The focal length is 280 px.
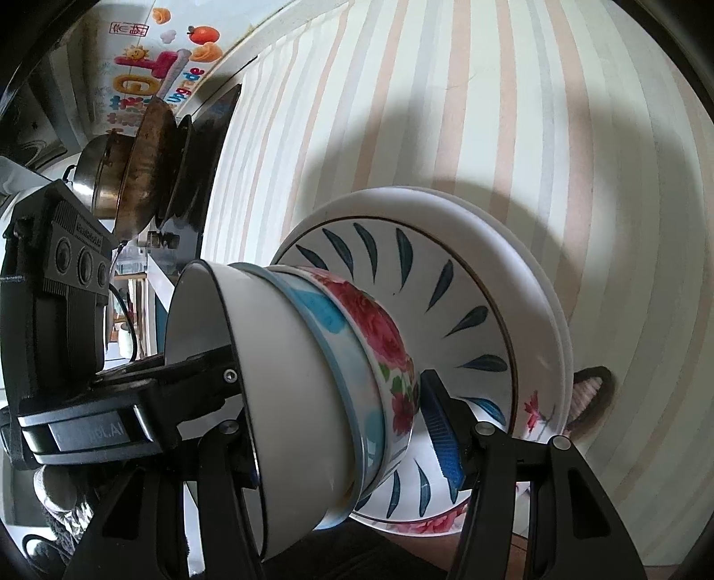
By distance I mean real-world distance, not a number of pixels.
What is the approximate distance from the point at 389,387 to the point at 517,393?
56 millimetres

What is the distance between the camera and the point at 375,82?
16.7cm

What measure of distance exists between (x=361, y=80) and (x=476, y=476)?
0.261 m

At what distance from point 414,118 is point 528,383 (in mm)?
166

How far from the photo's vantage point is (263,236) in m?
0.262

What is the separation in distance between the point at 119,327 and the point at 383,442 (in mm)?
1389

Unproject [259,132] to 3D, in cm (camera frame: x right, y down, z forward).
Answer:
(-11.9, -20.6, 27.4)

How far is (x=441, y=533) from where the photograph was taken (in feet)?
0.360

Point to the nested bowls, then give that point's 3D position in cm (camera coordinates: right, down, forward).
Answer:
(313, 393), at (-1.3, 2.5, 7.6)

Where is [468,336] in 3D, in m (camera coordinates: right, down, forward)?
(0.048, 0.014, 0.115)

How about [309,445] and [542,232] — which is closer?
[309,445]

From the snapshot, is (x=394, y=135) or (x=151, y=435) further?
(x=394, y=135)

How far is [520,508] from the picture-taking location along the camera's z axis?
11.8cm

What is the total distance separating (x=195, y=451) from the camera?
73 millimetres

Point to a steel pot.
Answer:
(101, 179)

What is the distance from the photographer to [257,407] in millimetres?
64

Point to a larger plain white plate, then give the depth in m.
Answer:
(531, 268), 0.091 m

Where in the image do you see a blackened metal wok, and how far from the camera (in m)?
(147, 165), 0.288 m

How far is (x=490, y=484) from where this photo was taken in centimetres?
5.5

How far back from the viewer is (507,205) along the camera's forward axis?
0.124m

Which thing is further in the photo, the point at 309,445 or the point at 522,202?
the point at 522,202
